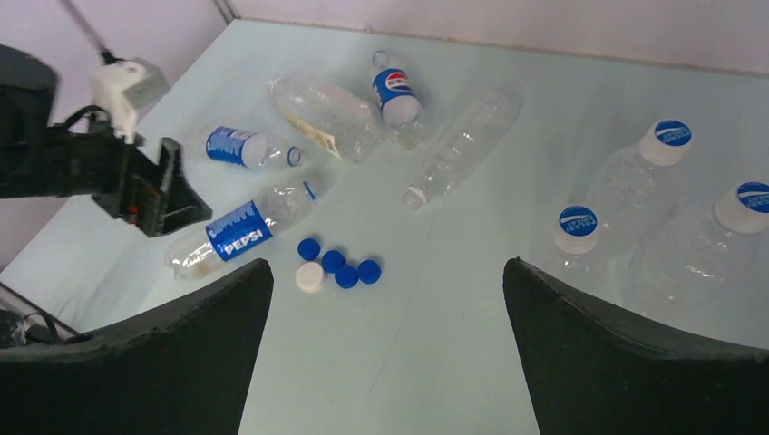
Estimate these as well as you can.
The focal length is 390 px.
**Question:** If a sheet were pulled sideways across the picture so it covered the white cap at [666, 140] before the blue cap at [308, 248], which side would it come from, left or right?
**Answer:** Right

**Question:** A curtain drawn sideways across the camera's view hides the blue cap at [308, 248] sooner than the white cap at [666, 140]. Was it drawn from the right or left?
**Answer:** Left

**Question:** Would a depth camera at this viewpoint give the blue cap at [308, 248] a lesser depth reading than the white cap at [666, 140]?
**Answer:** No

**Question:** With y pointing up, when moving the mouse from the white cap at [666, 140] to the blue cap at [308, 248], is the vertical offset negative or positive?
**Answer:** Negative

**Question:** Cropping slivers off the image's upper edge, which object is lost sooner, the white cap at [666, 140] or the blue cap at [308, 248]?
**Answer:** The white cap

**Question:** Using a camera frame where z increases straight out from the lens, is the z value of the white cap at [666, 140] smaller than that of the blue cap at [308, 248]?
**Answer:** Yes

